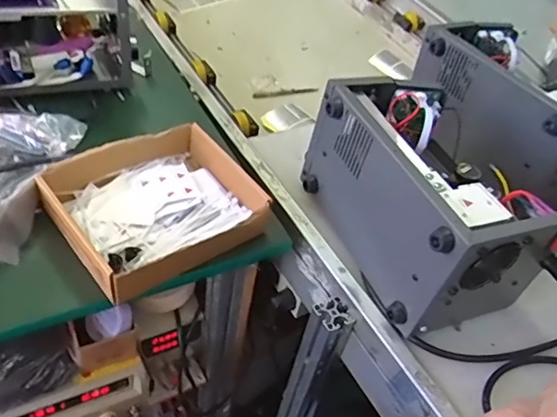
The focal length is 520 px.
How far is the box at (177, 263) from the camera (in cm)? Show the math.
Endpoints: (73, 252), (242, 167)
Real span ≈ 22.5 cm
Span in the image = sqrt((242 - 73)^2 + (252 - 167)^2) = 189 px
Depth = focal length * real span / span in the image = 520 * 22.5 / 189 = 61.9 cm
